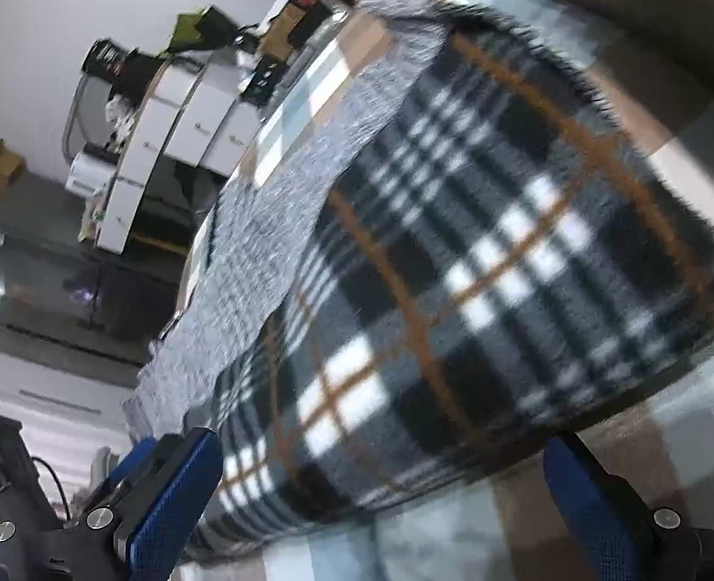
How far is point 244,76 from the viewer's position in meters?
1.119

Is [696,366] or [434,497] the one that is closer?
[696,366]

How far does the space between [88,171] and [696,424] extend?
1.806 metres

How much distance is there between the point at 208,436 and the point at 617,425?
0.119 meters

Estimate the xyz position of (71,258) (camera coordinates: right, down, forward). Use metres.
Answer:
(-1.382, -0.178, 1.566)

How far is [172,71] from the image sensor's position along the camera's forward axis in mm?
1185

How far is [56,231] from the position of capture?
5.034 feet

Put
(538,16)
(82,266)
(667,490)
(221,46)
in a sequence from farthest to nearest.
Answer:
(82,266) → (221,46) → (538,16) → (667,490)

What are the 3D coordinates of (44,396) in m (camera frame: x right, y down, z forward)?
(-2.508, 0.777, 2.368)

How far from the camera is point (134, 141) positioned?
1280 mm

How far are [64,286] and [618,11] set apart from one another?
2279mm

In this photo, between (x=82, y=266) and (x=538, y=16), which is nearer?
(x=538, y=16)

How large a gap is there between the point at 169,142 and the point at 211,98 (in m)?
0.239

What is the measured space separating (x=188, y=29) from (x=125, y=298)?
4.466 feet

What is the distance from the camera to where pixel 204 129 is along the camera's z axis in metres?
1.333

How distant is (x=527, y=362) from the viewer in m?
0.084

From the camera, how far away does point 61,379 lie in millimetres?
2303

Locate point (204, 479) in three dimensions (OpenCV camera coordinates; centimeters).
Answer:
(-4.2, 5.0, 9.4)

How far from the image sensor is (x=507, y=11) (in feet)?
0.657

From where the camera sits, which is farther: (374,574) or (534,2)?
(534,2)

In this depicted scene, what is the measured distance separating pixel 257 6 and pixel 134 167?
83.7 centimetres

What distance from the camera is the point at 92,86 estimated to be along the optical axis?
1.342 metres

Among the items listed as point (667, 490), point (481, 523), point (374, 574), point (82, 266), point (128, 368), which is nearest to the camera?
point (667, 490)
